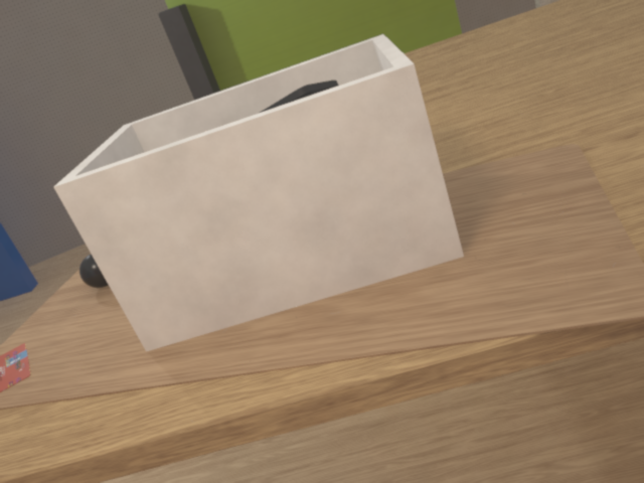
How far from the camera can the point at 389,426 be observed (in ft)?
4.655

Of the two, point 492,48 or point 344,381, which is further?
point 492,48

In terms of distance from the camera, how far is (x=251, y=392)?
44.4 centimetres

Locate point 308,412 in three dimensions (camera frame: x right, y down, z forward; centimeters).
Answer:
(-1.0, 12.2, 42.4)

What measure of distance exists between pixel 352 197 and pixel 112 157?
0.807ft

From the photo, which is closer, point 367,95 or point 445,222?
point 367,95

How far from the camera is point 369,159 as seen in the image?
0.474 metres

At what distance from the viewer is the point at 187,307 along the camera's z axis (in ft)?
1.734

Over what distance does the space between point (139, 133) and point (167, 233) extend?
0.201 metres

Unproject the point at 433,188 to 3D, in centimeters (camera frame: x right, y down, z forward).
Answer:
(9.1, -4.3, 48.5)

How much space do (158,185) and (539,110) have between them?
52.8 centimetres

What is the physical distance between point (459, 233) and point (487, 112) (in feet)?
1.163

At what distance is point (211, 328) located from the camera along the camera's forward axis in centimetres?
53.9

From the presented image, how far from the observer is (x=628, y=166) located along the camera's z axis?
562 millimetres

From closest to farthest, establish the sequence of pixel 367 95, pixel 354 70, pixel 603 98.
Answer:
pixel 367 95 < pixel 354 70 < pixel 603 98

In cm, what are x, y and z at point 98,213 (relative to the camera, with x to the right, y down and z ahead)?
(-18.4, -2.3, 48.9)

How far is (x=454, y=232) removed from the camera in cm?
50.3

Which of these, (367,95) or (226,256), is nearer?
(367,95)

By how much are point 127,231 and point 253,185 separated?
4.49 inches

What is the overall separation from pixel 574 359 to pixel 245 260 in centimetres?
115.3

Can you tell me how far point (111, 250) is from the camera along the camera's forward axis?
50.3 cm

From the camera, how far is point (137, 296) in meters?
0.523

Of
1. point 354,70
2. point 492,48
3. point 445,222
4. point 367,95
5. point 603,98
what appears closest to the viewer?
point 367,95
